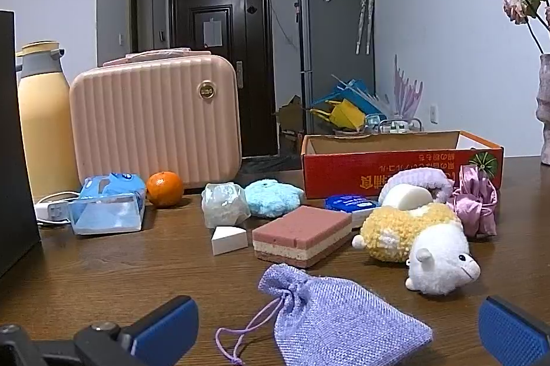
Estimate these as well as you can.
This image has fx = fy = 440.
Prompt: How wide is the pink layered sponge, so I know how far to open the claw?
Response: roughly 0.112 meters

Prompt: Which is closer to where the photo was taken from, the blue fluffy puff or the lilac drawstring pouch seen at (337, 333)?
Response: the lilac drawstring pouch

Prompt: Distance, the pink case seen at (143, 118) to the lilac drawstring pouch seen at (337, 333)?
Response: roughly 0.575 meters

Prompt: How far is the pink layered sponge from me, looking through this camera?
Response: roughly 0.442 meters

